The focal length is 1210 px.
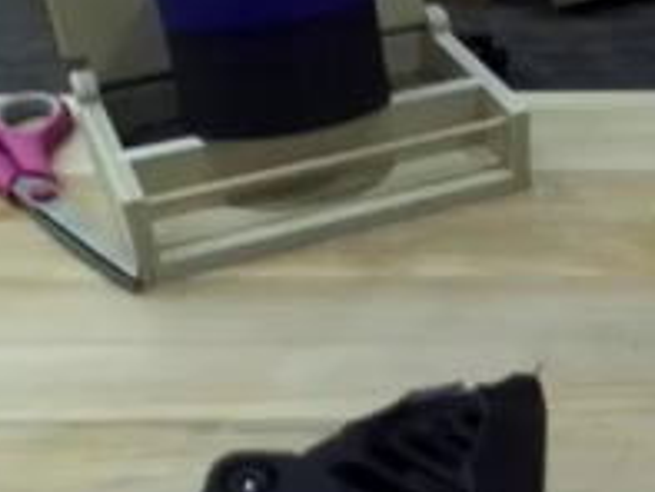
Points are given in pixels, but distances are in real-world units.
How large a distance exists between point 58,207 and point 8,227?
25 mm

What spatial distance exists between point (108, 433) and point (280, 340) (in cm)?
7.6

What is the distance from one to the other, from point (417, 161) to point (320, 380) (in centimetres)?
14.5

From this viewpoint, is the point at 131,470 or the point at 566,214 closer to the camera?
the point at 131,470

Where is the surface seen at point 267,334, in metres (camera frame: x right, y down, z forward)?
(-0.023, 0.036, 0.498)

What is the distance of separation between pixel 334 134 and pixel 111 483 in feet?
0.629

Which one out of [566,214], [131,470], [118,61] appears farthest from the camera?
[118,61]

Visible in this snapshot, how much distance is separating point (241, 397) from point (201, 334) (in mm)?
47

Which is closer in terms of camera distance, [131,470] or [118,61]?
[131,470]

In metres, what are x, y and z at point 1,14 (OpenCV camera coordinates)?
(-0.771, -0.556, 3.190)

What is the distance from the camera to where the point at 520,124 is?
0.556 meters

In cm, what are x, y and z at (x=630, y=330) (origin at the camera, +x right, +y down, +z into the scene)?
(12.1, 3.4, 47.2)

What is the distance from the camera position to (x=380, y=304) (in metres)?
0.507

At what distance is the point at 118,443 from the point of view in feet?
1.480

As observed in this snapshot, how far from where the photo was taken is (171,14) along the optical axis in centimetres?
53.5

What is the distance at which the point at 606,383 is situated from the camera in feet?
1.464

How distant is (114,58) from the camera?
0.605m

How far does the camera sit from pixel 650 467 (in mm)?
406

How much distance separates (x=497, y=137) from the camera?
0.567 m

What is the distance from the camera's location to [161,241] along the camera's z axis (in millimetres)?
557

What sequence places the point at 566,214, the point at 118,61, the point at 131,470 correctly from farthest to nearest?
1. the point at 118,61
2. the point at 566,214
3. the point at 131,470

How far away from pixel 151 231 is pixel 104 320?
0.148ft
